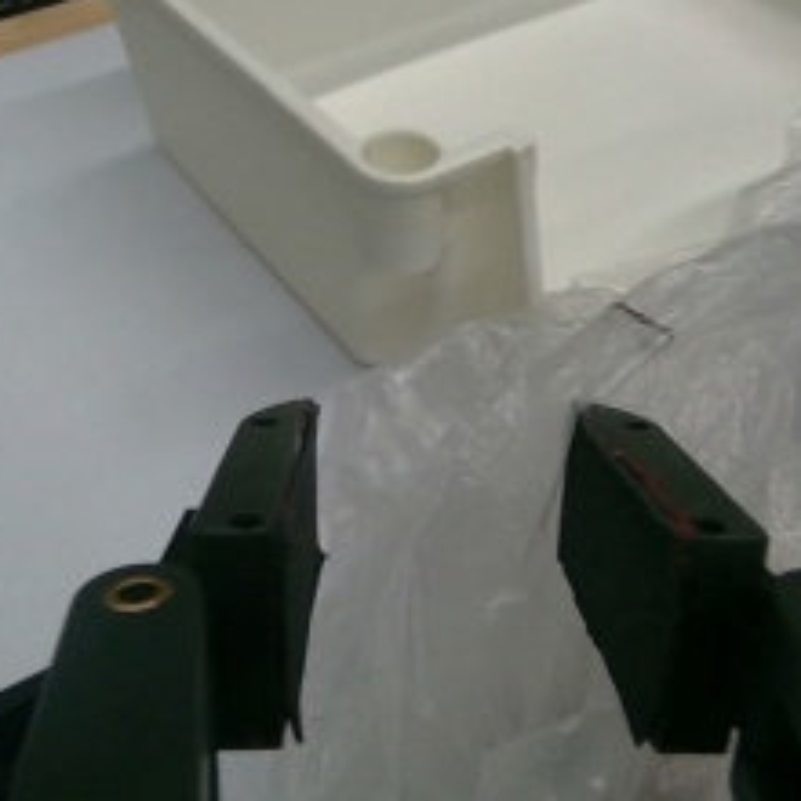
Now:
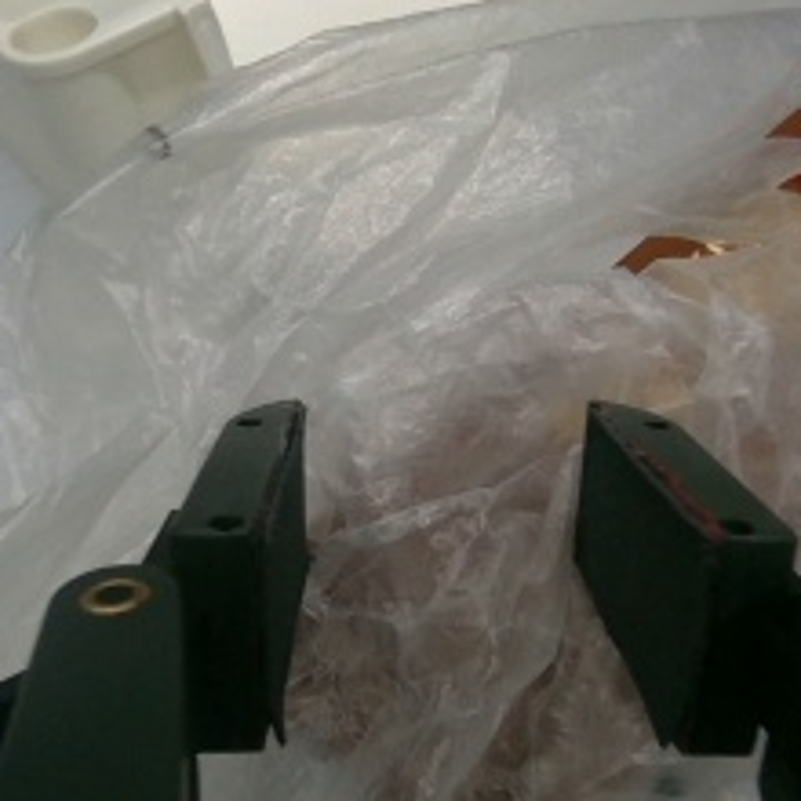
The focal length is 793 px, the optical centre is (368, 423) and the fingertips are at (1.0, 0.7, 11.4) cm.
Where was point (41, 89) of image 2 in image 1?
[381, 202]
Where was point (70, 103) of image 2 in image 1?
[401, 217]
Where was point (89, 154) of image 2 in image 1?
[401, 264]
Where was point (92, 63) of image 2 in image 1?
[433, 187]
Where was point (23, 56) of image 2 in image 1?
[376, 173]
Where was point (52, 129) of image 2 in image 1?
[369, 234]
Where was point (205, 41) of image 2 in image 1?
[524, 176]
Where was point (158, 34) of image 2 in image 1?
[487, 166]
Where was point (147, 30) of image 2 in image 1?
[481, 163]
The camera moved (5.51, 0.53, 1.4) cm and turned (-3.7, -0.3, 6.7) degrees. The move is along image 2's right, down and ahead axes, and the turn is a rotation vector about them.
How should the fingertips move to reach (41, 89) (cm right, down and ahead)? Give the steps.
Match in image 1: (381, 202)
Lens distortion: small
With the camera's turn undone = (381, 202) rotated by (3.7, 0.3, -6.7) degrees = (356, 146)
Disparity in x = 356 − 41 = 315 px
Pixels from centre = 356 − 368 = -12 px
Depth = (focal length × move right − pixels from centre × move ahead) ÷ disparity = (793 × 5.51 − (-12) × 1.4) ÷ 315 = (4369.43 − (-16.8)) ÷ 315 = 4386.23 ÷ 315 = 13.9 cm
Right of the camera = (x − centre x) × depth ÷ focal length = (41 − 368) × 13.9 ÷ 793 = -5.7 cm
Down from the camera = (y − centre y) × depth ÷ focal length = (89 − 423) × 13.9 ÷ 793 = -5.9 cm
Offset = (right, down, depth) − fingertips = (-5.7, -5.9, 13.9) − (1.0, 0.7, 11.4) = (-6.7, -6.6, 2.5) cm
Would the fingertips close on that exact spot? no
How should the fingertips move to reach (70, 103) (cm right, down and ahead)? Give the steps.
Match in image 1: (401, 217)
Lens distortion: small
With the camera's turn undone = (401, 217) rotated by (3.7, 0.3, -6.7) degrees = (378, 159)
Disparity in x = 378 − 70 = 308 px
Pixels from centre = 378 − 368 = 10 px
Depth = (focal length × move right − pixels from centre × move ahead) ÷ disparity = (793 × 5.51 − 10 × 1.4) ÷ 308 = (4369.43 − 14) ÷ 308 = 4355.43 ÷ 308 = 14.1 cm
Right of the camera = (x − centre x) × depth ÷ focal length = (70 − 368) × 14.1 ÷ 793 = -5.3 cm
Down from the camera = (y − centre y) × depth ÷ focal length = (103 − 423) × 14.1 ÷ 793 = -5.7 cm
Offset = (right, down, depth) − fingertips = (-5.3, -5.7, 14.1) − (1.0, 0.7, 11.4) = (-6.3, -6.4, 2.7) cm
Would the fingertips close on that exact spot? no
